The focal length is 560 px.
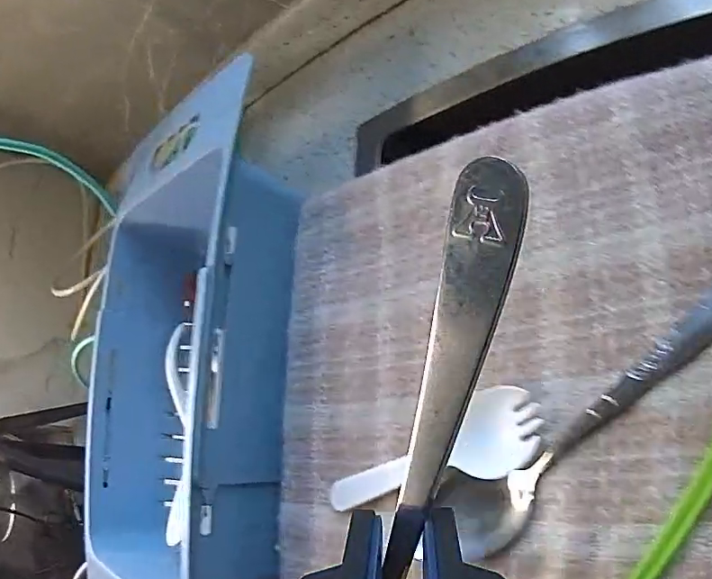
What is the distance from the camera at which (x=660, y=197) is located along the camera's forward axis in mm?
166

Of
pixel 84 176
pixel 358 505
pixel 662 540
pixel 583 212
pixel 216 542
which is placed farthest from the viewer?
pixel 84 176

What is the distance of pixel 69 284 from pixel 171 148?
11.72 inches

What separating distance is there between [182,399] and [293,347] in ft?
0.475

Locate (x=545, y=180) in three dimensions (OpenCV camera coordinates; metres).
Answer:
(0.071, -0.043, 0.202)

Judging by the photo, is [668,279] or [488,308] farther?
[668,279]

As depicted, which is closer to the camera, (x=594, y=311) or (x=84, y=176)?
(x=594, y=311)

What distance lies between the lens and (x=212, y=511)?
0.257 metres

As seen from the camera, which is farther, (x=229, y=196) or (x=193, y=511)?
(x=229, y=196)

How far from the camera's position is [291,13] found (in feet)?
1.226

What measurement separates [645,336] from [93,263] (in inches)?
23.18

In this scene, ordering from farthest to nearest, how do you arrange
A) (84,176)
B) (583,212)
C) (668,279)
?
(84,176) → (583,212) → (668,279)

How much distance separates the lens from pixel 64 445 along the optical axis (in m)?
0.512

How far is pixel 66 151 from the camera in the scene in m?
0.553

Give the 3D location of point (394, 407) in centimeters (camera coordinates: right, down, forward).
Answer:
(1.6, 4.9, 23.0)

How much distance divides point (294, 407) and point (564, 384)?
143 mm

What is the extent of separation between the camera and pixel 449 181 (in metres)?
0.235

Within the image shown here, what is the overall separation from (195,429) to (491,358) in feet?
0.465

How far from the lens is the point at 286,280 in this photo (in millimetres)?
313

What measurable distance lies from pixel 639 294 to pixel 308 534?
0.184m

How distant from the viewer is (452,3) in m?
0.321

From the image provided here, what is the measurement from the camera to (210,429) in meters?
0.263

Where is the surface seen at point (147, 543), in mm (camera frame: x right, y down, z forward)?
(-162, 184, 368)
